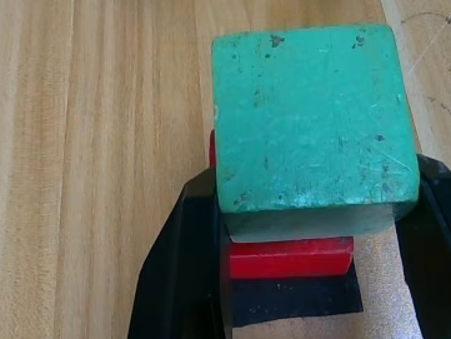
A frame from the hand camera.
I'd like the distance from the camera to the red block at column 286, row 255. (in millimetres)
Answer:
135 millimetres
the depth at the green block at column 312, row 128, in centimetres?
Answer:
9.7 centimetres
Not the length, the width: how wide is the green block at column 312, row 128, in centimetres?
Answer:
3.9 centimetres
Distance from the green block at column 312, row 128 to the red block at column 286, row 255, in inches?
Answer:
2.0 inches
